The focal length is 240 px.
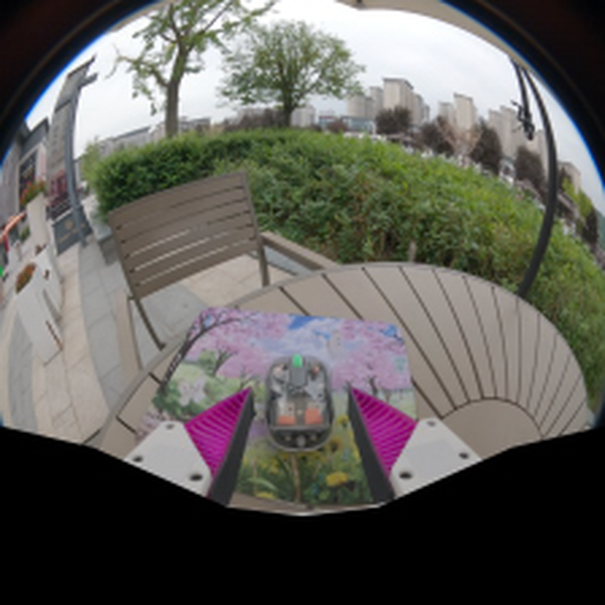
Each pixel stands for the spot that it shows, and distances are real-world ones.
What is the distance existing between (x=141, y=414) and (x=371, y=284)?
1.206ft

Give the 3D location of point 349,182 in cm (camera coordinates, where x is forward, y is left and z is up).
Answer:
(173.1, -38.3, 97.3)

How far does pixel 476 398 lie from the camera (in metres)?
0.202

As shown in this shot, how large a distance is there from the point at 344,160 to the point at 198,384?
8.233 ft

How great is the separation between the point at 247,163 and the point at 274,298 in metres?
2.423

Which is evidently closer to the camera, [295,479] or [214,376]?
[295,479]

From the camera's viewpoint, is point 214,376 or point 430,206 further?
point 430,206

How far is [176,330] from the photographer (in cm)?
135.0

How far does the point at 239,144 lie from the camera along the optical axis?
2.920 metres

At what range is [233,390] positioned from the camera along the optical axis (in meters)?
0.223

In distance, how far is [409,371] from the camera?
0.783 ft

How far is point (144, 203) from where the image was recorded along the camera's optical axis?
1.832ft

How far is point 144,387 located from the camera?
21.1 centimetres

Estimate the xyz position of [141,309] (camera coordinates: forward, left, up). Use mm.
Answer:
(614, 504, -24)

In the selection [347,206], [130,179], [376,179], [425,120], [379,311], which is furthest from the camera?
[425,120]

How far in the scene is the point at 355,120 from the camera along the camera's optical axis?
4816mm

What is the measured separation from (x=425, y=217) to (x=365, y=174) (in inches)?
24.14

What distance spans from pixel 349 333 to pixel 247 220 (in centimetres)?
64.7

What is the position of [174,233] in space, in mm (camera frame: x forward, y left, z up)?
(638, 401, 212)

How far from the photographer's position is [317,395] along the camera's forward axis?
19.1cm

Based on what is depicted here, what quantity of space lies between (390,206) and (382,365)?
5.457ft

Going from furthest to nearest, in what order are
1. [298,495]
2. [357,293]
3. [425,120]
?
[425,120] → [357,293] → [298,495]

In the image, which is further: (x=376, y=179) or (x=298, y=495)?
(x=376, y=179)
